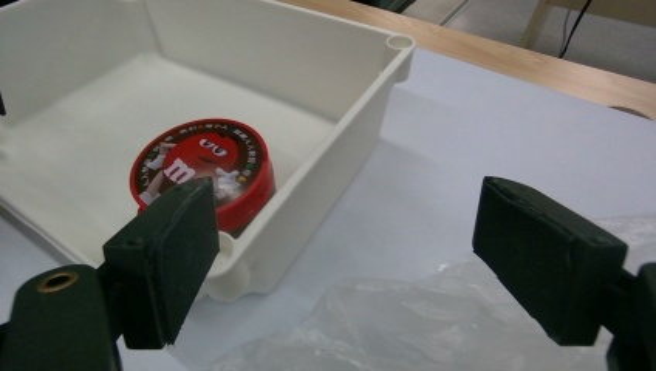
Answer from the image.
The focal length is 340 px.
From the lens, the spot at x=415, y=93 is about 309 millimeters away.
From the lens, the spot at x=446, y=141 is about 269 millimeters away.
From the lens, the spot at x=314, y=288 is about 197 millimeters away.
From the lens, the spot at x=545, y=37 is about 1672 millimeters away.
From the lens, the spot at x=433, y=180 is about 244 millimeters away.
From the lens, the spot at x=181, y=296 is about 73 millimeters away.
